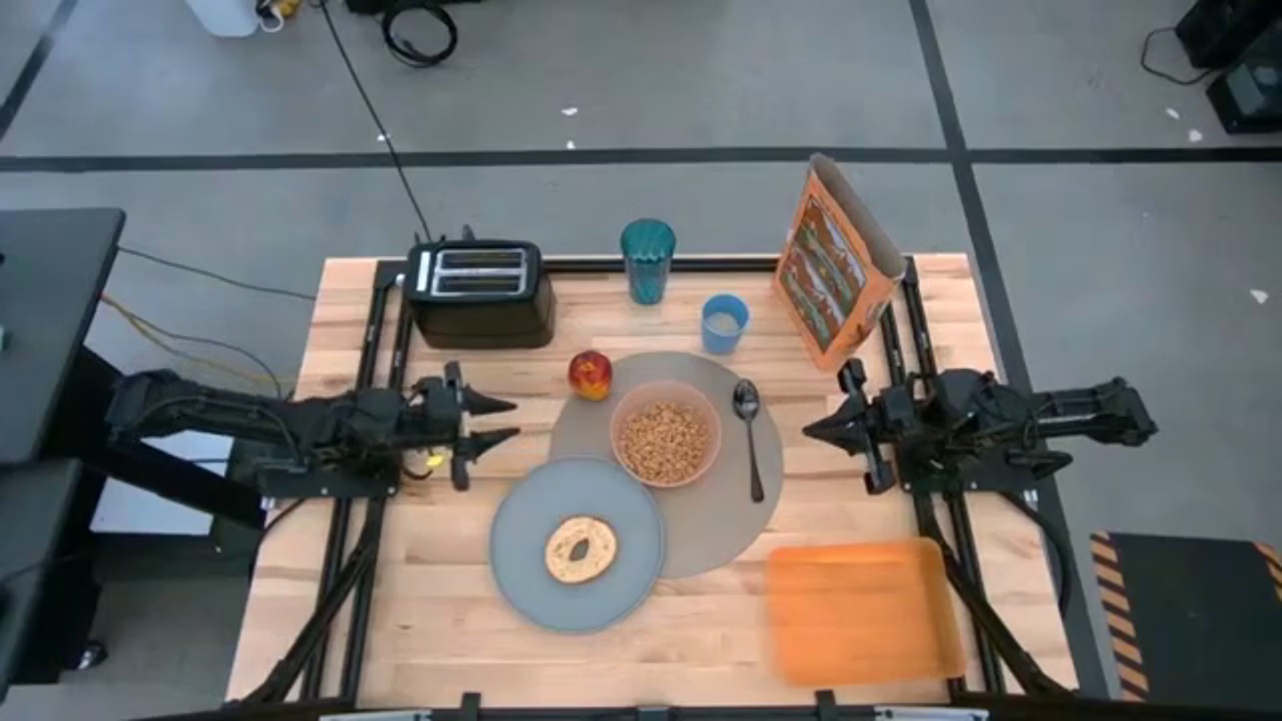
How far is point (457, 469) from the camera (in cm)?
84.4
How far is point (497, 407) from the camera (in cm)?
92.6
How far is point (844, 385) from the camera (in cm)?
91.9
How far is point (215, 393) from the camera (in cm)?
81.4
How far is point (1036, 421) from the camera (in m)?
0.871
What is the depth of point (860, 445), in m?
0.839
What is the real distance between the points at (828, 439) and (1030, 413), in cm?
27.7
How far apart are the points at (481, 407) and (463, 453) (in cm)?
8.3
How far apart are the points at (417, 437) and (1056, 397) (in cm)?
87.2
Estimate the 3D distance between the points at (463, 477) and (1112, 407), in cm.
87.9
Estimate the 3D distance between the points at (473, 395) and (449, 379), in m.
0.040
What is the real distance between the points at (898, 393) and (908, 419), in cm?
3.5
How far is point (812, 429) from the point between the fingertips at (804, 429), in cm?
1.1
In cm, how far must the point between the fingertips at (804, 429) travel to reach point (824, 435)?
2.7
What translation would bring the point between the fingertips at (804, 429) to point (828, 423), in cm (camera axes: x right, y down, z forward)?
3.2, -0.8, 0.0
